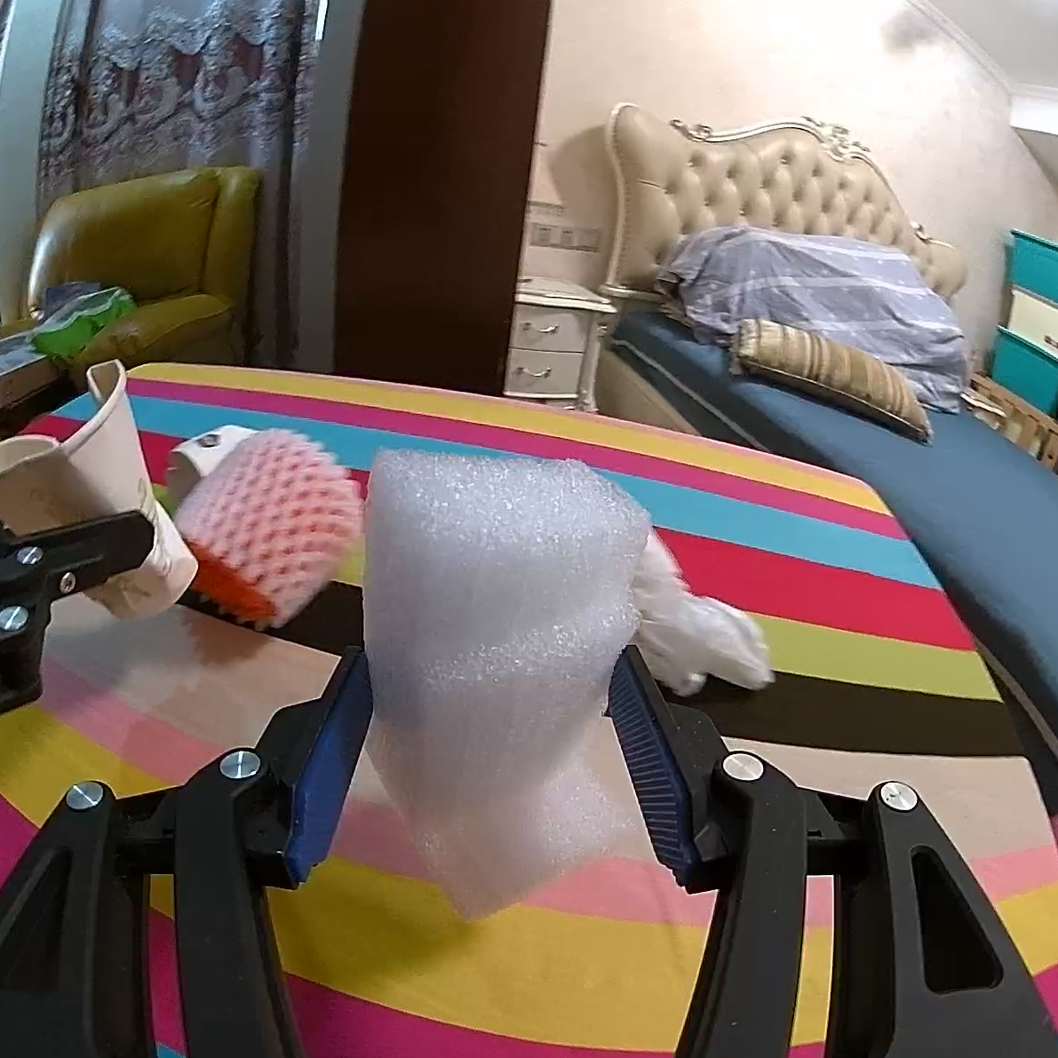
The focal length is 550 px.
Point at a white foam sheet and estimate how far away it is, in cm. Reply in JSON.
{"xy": [500, 651], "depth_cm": 8.9}
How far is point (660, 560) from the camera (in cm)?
22.1
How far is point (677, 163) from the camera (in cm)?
157.4
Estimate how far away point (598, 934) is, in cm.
13.3
